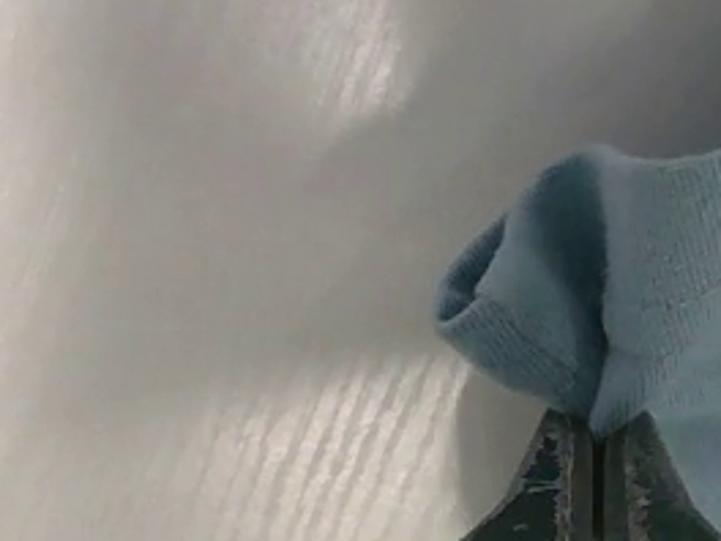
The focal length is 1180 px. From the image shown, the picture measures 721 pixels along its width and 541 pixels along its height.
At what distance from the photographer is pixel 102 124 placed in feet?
0.469

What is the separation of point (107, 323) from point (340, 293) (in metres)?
0.028

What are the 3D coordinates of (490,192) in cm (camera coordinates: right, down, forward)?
(1.7, -1.0, 15.5)

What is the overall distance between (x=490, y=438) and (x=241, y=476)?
0.034 m

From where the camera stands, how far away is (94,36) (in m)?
0.139

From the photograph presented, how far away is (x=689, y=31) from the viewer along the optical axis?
153 millimetres

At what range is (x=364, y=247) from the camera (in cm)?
15.5

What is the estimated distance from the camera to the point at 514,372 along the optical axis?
0.469ft

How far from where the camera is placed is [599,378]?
5.56 inches

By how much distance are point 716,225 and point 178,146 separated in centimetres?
6.5

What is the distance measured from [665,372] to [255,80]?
61 mm

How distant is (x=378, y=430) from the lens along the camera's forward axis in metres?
0.164

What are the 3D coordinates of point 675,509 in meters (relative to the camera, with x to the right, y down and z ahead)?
(0.028, 0.022, 0.103)

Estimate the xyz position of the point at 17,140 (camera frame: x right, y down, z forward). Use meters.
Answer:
(-0.037, -0.014, 0.142)

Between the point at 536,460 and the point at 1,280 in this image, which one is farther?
the point at 1,280

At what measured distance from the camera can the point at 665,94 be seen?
0.512 ft

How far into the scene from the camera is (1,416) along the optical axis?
0.501ft

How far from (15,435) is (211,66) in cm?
5.1

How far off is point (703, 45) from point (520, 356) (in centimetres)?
5.1
